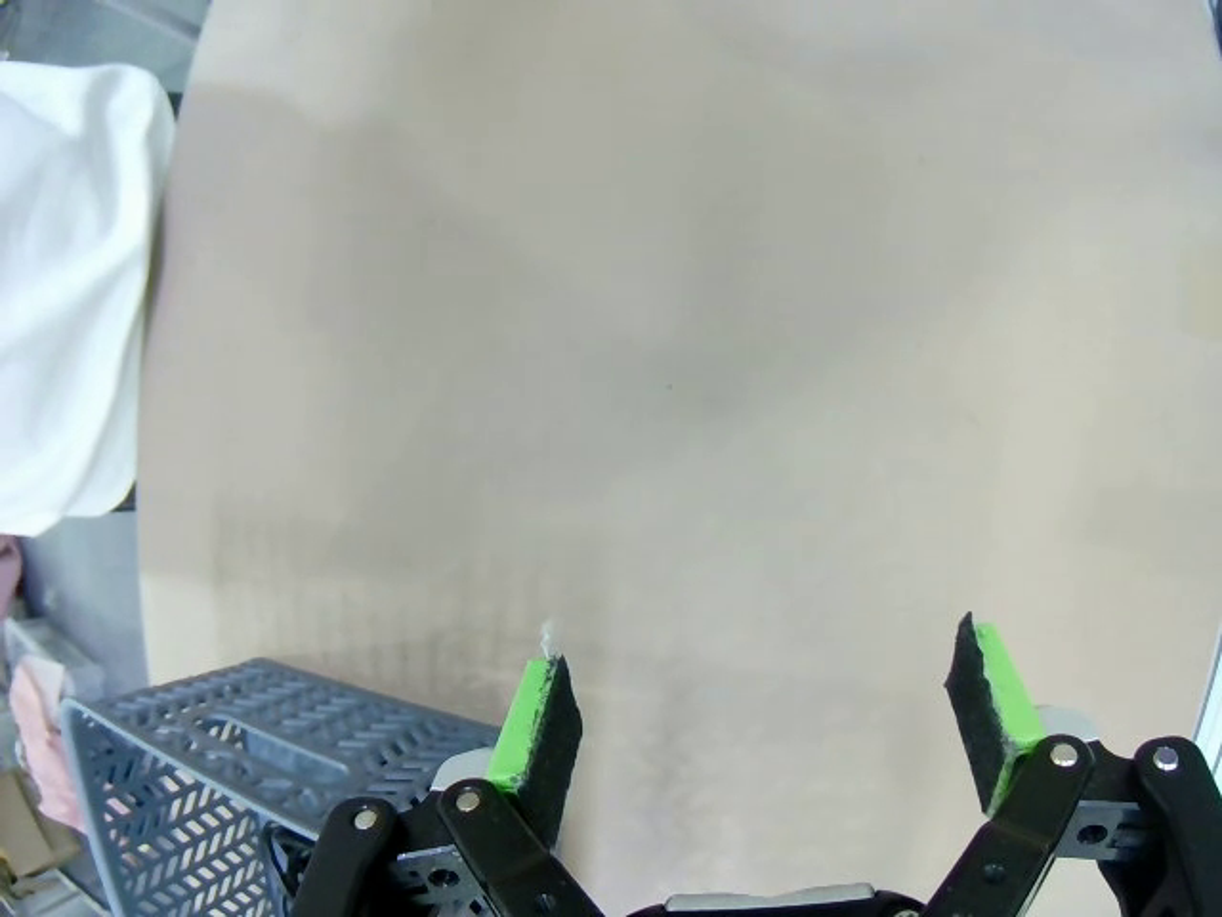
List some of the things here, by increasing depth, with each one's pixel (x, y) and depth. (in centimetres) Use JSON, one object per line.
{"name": "white cloth", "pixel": [84, 153], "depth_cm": 30.1}
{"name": "gray plastic basket", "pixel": [178, 784], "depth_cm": 30.1}

